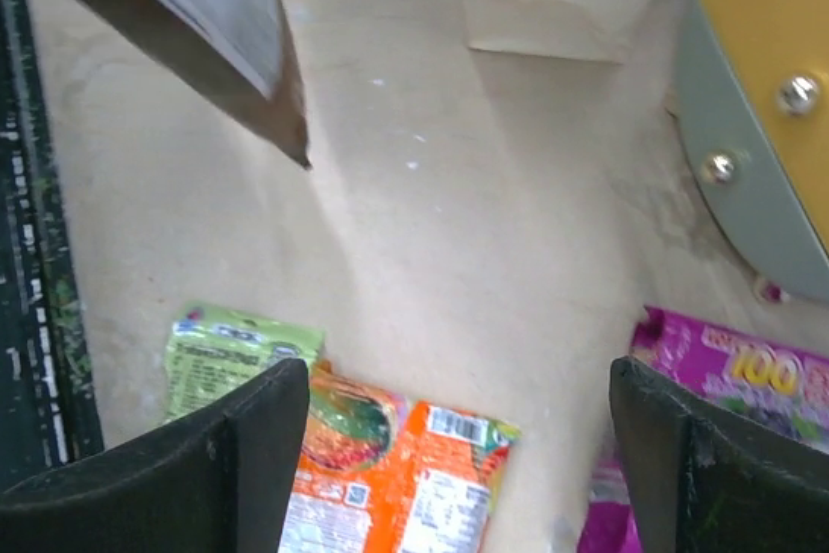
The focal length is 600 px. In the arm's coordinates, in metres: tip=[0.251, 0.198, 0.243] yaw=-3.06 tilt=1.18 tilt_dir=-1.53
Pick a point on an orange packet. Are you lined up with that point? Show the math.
Orange packet: pixel (397, 483)
Spot straight below the gripper: (432, 432)
Error right in the image ≈ -0.020 m
Error up in the image ≈ -0.028 m
Image right, in the arm's axes = (cos(yaw), sin(yaw)) = (cos(-3.06), sin(-3.06)) = (-0.997, -0.082)
Image up, in the arm's axes = (-sin(yaw), cos(yaw)) = (0.082, -0.997)
Move = error right × image right + error up × image up = -0.020 × (-0.997, -0.082) + (-0.028) × (0.082, -0.997) = (0.018, 0.030) m
Target = tip + move = (0.251, 0.198) + (0.018, 0.030) = (0.269, 0.228) m
Length of the move = √(0.018² + 0.030²) = 0.035 m
Lined up (within 0.02 m)? 0.035 ≥ 0.02, so no
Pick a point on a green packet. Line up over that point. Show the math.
Green packet: pixel (220, 347)
Spot straight below the gripper: (432, 432)
Error right in the image ≈ -0.130 m
Error up in the image ≈ 0.052 m
Image right, in the arm's axes = (cos(yaw), sin(yaw)) = (cos(-3.06), sin(-3.06)) = (-0.997, -0.082)
Image up, in the arm's axes = (-sin(yaw), cos(yaw)) = (0.082, -0.997)
Move = error right × image right + error up × image up = -0.130 × (-0.997, -0.082) + 0.052 × (0.082, -0.997) = (0.134, -0.041) m
Target = tip + move = (0.251, 0.198) + (0.134, -0.041) = (0.385, 0.157) m
Length of the move = √(0.134² + (-0.041)²) = 0.140 m
Lined up before moving (within 0.02 m)? 0.140 ≥ 0.02, so no
